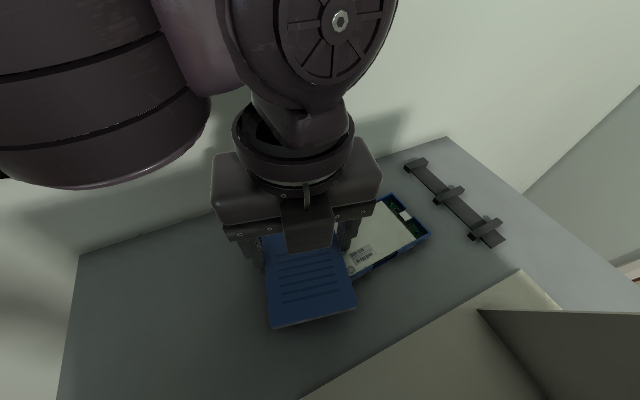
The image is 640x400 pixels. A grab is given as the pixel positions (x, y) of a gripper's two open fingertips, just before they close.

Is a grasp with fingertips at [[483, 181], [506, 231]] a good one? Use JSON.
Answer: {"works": false, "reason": "slips"}

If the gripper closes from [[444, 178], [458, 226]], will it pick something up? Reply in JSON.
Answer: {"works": true}

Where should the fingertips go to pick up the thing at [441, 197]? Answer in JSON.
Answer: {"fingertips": [[425, 207], [470, 189]]}

